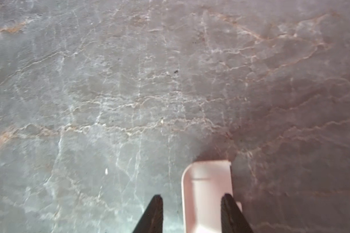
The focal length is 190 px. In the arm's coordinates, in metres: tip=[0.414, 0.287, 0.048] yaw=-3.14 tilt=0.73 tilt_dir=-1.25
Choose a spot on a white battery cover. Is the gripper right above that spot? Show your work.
White battery cover: at (206, 198)
Going straight down, the gripper lands at: (199, 192)
Offset right in the image ~ 0.004 m
Offset up in the image ~ -0.003 m
Image right, in the arm's axes = (cos(yaw), sin(yaw)) = (cos(-3.14), sin(-3.14)) = (-1.000, -0.002)
Image up, in the arm's axes = (-sin(yaw), cos(yaw)) = (0.002, -1.000)
Move = offset right * image right + offset up * image up = 0.004 * (-1.000, -0.002) + (-0.003) * (0.002, -1.000) = (-0.004, 0.003) m
New position = tip + move = (0.414, 0.287) + (-0.004, 0.003) = (0.410, 0.290) m
Length of the move = sqrt((-0.004)**2 + 0.003**2) = 0.005 m
Lined up (within 0.02 m)? 0.005 < 0.02, so yes
